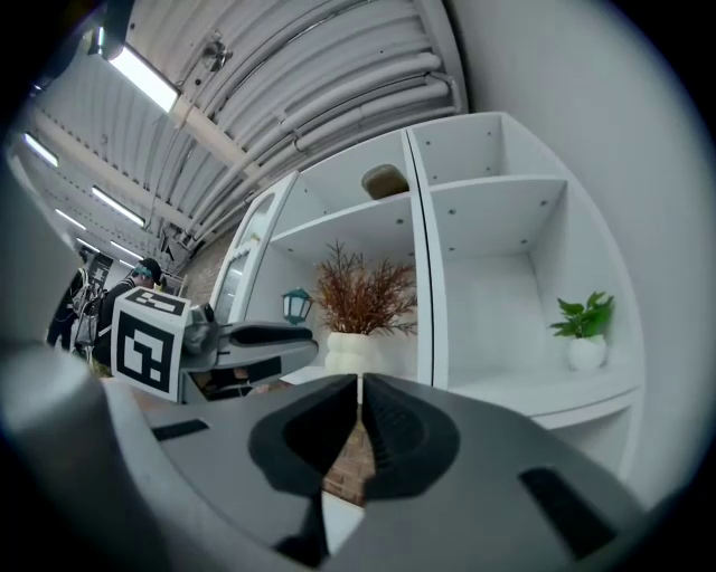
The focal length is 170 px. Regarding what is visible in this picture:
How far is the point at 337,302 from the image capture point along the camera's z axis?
33.1cm

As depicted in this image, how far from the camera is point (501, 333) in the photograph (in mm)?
310

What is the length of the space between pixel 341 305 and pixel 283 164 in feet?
4.453

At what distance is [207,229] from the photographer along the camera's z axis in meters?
1.942

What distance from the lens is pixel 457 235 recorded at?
1.087 ft

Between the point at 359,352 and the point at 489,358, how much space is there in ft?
0.962

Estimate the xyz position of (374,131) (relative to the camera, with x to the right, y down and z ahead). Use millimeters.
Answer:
(97, -973, 824)

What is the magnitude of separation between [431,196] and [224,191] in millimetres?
2187

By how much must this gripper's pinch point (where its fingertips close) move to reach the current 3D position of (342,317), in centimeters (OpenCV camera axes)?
(-2.4, 0.7, 22.4)

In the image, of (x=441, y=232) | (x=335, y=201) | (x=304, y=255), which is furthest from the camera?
(x=335, y=201)

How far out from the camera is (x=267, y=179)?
1.249m

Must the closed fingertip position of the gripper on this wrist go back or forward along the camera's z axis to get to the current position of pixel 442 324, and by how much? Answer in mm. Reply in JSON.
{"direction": "forward", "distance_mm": 69}

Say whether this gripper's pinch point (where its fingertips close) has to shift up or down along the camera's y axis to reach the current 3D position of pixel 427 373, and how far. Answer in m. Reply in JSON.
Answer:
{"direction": "down", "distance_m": 0.040}

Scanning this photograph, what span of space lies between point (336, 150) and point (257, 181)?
75.6cm

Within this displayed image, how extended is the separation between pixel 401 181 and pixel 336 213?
0.145 metres

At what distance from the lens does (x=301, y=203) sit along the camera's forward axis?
1.817 ft

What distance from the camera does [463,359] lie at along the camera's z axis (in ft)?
1.085

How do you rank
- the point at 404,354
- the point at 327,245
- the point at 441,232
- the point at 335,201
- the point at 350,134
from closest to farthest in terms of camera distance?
the point at 441,232, the point at 404,354, the point at 327,245, the point at 335,201, the point at 350,134

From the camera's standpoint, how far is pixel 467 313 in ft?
1.187

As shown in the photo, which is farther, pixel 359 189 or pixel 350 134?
pixel 350 134

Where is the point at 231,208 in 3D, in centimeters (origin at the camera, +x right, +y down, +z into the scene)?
(-144.4, -90.2, 154.4)

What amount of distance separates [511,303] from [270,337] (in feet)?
1.608

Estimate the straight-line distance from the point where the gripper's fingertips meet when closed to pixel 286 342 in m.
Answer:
0.084

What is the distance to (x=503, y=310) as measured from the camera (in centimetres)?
32.3

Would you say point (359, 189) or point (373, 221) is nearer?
point (373, 221)

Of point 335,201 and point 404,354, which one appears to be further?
point 335,201

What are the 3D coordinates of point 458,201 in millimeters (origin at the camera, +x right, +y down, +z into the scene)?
(174, -151, 252)
